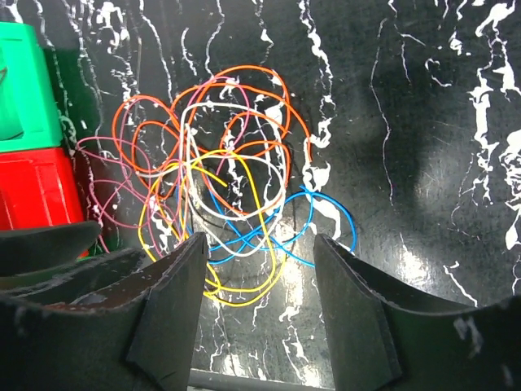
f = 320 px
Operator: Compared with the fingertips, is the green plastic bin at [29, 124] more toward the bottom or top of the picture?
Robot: top
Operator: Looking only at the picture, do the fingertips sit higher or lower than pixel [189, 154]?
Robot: lower
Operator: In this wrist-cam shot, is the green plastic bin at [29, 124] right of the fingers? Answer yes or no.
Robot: no
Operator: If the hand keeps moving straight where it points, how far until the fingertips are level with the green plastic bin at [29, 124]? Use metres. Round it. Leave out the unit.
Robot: 0.18
